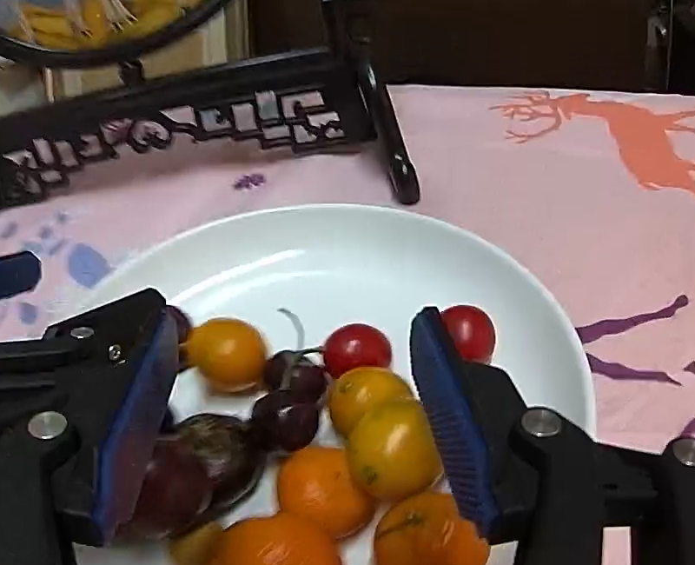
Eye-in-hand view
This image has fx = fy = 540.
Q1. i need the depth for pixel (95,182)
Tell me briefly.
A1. 0.426 m.

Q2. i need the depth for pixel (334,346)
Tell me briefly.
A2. 0.235 m.

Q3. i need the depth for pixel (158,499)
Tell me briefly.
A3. 0.164 m.

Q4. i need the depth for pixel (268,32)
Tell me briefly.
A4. 1.051 m.

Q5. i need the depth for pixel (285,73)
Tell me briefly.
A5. 0.370 m.

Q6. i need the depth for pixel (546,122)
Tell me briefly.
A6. 0.424 m.

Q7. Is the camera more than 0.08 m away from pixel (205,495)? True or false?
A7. True

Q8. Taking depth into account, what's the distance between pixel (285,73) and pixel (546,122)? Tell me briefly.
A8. They're about 0.226 m apart.

